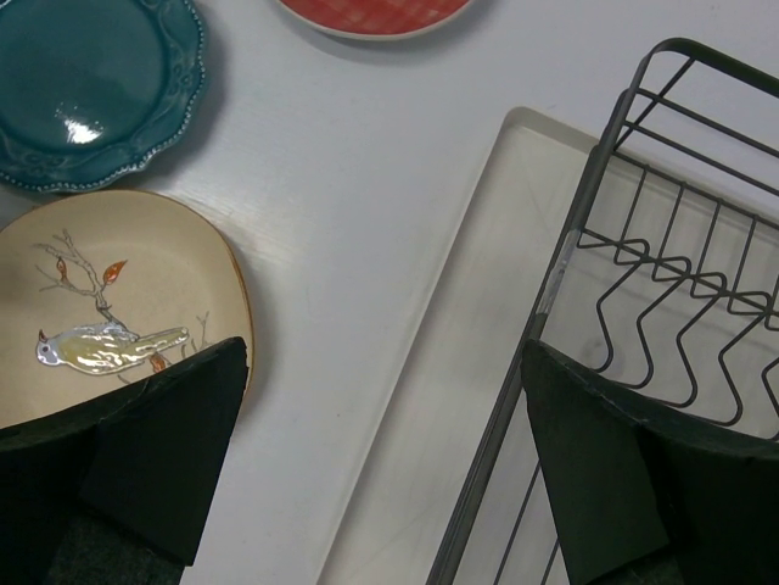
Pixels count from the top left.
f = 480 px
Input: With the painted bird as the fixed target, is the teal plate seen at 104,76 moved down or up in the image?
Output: down
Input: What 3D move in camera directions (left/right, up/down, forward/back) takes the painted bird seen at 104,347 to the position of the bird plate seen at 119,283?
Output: right: 0.9 cm, up: 4.7 cm and forward: 0.4 cm
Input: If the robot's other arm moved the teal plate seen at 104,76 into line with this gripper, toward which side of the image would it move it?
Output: right
